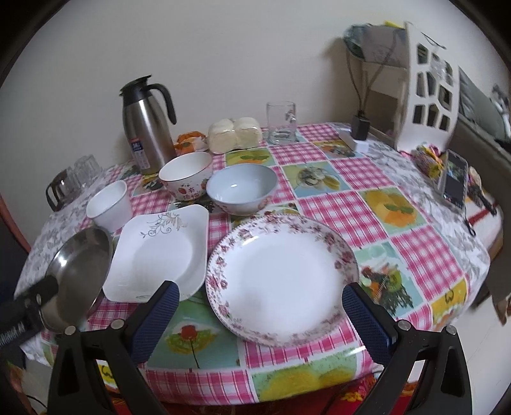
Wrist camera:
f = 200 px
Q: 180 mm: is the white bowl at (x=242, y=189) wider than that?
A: No
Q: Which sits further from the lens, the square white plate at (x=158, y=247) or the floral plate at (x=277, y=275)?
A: square white plate
